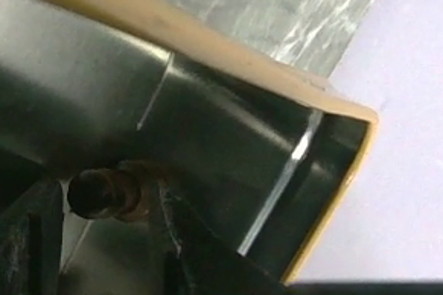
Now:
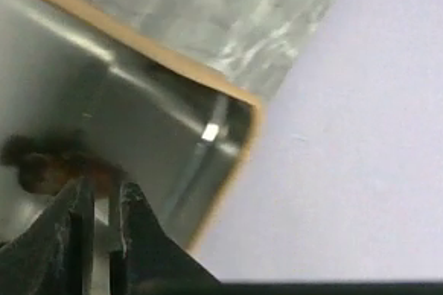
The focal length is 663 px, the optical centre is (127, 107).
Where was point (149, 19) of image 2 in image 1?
[217, 11]
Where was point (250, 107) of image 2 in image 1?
[363, 124]
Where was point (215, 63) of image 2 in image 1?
[279, 51]
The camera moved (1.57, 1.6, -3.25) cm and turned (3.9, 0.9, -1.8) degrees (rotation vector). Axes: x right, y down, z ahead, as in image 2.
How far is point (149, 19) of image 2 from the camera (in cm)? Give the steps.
Match in image 1: (217, 11)
Lens distortion: small
Corrected for the turn = (217, 11) rotated by (-3.9, -0.9, 1.8) degrees = (208, 60)
Shift in x = 208 − 149 = 59 px
Pixels from centre = 208 − 127 = 81 px
Depth = (focal length × move right − pixels from centre × move ahead) ÷ shift = (663 × 1.57 − 81 × (-3.25)) ÷ 59 = (1040.91 − (-263.25)) ÷ 59 = 1304.16 ÷ 59 = 22.1 cm
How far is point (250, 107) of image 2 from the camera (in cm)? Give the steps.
Match in image 1: (363, 124)
Lens distortion: small
Corrected for the turn = (363, 124) rotated by (-3.9, -0.9, 1.8) degrees = (351, 176)
Shift in x = 351 − 250 = 101 px
Pixels from centre = 351 − 127 = 224 px
Depth = (focal length × move right − pixels from centre × move ahead) ÷ shift = (663 × 1.57 − 224 × (-3.25)) ÷ 101 = (1040.91 − (-728)) ÷ 101 = 1768.91 ÷ 101 = 17.5 cm
